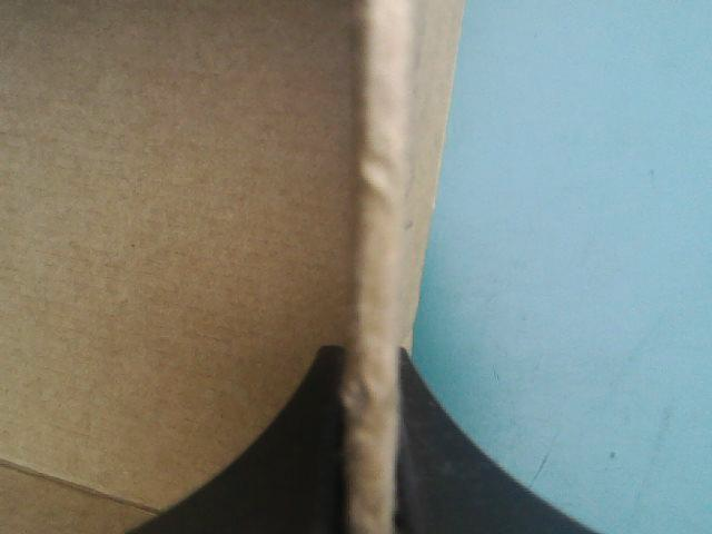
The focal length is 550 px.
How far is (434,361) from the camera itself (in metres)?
0.330

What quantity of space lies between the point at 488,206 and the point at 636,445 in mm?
157

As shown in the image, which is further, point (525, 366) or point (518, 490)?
point (525, 366)

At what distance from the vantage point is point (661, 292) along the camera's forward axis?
31.9 cm

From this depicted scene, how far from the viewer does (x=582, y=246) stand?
0.330 meters

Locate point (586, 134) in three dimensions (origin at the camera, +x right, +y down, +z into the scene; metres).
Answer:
(0.144, -0.067, 0.345)

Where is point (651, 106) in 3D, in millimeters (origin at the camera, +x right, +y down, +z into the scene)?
(183, -84, 343)

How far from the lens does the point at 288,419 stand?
87 mm

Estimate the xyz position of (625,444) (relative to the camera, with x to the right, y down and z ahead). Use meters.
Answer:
(0.150, 0.112, 0.307)

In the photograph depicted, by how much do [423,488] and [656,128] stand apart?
338 millimetres

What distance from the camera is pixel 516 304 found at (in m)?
0.330

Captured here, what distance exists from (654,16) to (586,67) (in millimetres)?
55

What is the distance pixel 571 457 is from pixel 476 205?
154 millimetres

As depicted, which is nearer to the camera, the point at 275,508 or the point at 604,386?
the point at 275,508

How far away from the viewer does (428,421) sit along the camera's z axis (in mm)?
87

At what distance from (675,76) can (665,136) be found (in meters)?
0.041

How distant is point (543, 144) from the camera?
0.347m

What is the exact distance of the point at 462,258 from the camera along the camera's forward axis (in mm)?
340

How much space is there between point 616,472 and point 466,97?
0.781ft

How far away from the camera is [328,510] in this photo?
0.213 ft

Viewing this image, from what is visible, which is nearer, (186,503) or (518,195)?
(186,503)
